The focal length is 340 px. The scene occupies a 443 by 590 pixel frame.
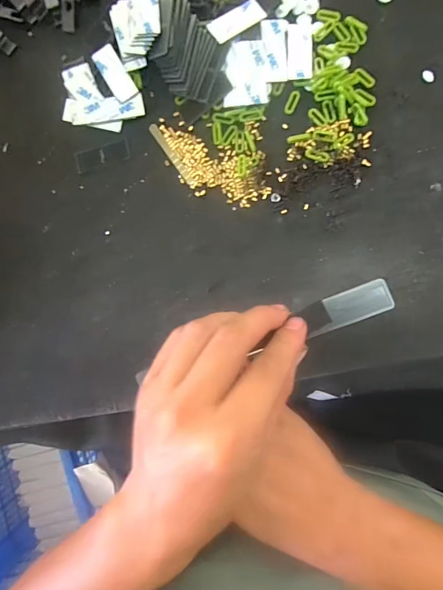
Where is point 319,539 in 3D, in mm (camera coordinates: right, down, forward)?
(65, 162, 223)

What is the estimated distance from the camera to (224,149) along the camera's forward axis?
0.963 feet

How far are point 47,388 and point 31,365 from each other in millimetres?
27

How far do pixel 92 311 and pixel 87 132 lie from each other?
0.16 metres

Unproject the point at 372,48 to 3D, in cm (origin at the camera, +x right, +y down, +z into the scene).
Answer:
(12.4, -20.3, 27.8)

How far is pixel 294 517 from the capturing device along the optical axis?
224mm

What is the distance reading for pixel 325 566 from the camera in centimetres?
22.1

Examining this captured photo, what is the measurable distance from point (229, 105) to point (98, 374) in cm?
26.3

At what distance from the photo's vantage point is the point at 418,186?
0.28m

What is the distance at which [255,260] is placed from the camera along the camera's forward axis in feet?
0.96

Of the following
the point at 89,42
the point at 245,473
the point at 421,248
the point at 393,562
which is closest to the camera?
the point at 245,473

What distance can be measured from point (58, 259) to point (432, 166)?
1.097 ft

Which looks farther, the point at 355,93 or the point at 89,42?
the point at 89,42

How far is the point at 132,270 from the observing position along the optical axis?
0.31m

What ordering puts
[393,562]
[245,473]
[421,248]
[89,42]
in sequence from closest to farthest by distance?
[245,473], [393,562], [421,248], [89,42]

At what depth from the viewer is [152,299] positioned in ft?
1.00

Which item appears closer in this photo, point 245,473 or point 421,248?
point 245,473

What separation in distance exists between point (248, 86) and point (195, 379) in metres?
0.24

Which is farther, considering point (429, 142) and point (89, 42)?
point (89, 42)

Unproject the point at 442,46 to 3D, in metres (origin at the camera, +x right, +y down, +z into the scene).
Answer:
(0.179, -0.201, 0.273)

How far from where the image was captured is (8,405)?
321mm

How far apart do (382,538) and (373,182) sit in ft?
0.85

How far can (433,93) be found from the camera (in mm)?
274
